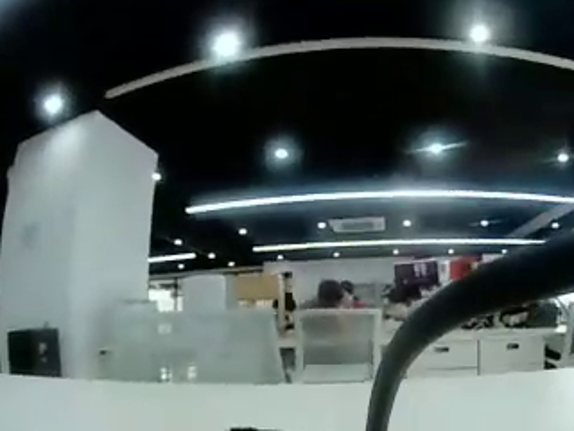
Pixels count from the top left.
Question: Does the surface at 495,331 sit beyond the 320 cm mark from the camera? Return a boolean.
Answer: False

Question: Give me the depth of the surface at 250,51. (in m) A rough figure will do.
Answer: Roughly 2.48 m

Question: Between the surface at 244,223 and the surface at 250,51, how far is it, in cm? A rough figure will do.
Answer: Roughly 327 cm

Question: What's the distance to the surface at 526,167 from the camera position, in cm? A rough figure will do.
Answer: Roughly 413 cm

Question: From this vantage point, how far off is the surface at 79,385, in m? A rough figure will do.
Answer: Roughly 0.71 m

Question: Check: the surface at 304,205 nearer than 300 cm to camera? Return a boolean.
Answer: False

